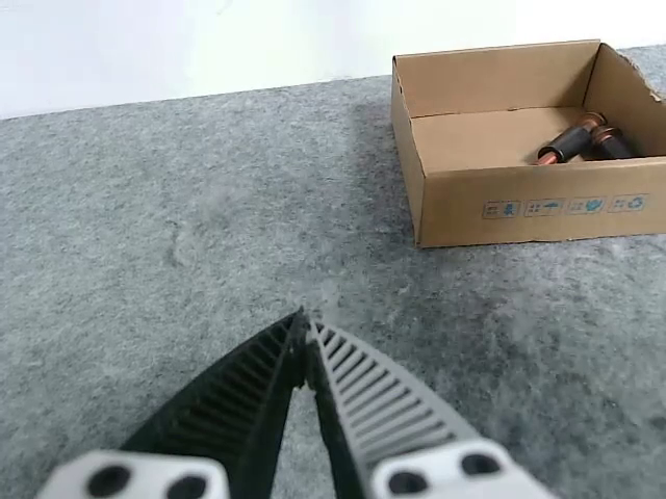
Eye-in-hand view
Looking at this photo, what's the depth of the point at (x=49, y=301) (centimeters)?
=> 26.6 centimeters
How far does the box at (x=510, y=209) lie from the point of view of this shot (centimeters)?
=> 25.0 centimeters
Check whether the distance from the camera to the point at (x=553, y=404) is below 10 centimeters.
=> no
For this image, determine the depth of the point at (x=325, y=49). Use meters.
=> 0.416 meters
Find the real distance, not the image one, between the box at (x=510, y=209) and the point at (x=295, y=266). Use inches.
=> 4.8 inches
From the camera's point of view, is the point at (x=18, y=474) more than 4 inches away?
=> yes
